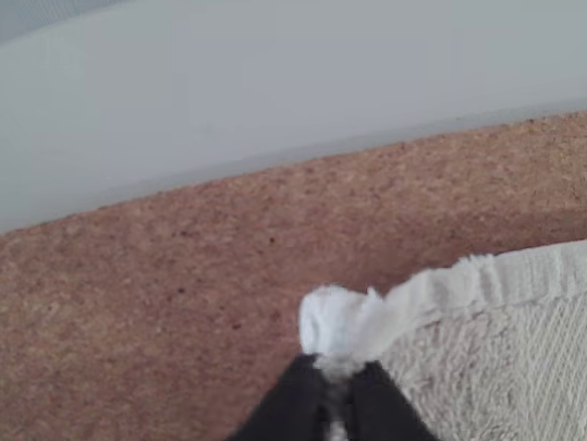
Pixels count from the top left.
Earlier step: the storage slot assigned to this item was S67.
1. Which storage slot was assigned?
The assigned storage slot was S67.
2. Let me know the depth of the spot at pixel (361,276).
Roughly 11.2 cm.
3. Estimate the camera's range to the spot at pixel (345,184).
Somewhere near 11.6 cm.
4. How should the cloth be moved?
Move it slowly and smoothly so its looped fabric doesn't snag or bunch up.
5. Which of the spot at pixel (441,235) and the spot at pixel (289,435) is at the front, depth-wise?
Pretty sure it's the spot at pixel (289,435).
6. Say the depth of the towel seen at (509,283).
Looks like 12.7 cm.
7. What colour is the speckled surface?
Reddish brown
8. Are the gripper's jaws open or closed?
Closed
